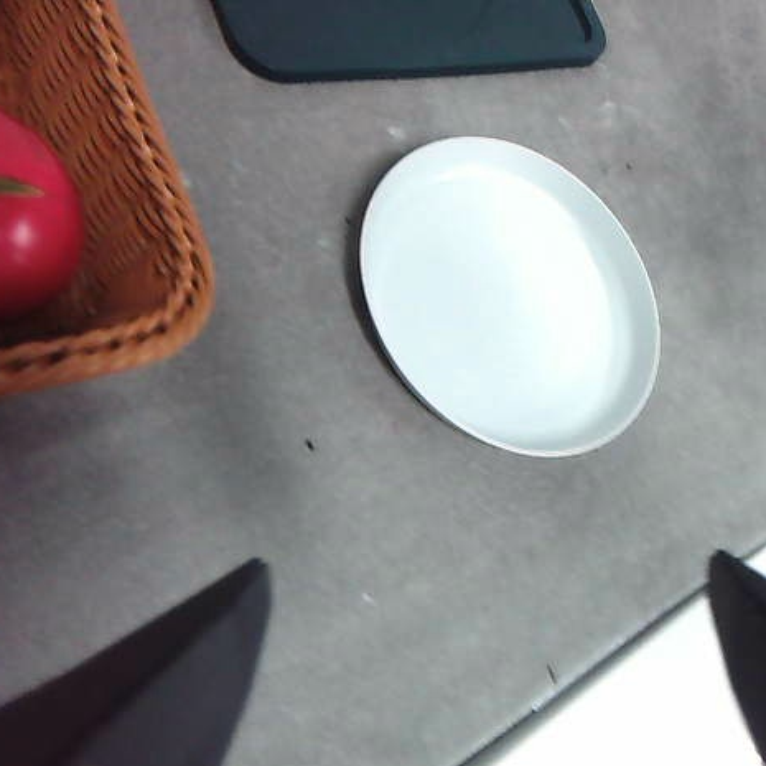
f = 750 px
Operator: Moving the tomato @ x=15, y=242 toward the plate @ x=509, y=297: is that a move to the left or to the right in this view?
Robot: right
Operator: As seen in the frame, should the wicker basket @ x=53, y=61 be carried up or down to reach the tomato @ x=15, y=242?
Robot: down
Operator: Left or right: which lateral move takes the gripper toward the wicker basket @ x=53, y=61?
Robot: left
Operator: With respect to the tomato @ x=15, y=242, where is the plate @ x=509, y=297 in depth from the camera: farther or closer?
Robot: farther
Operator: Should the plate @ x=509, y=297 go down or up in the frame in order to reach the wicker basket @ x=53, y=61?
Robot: up
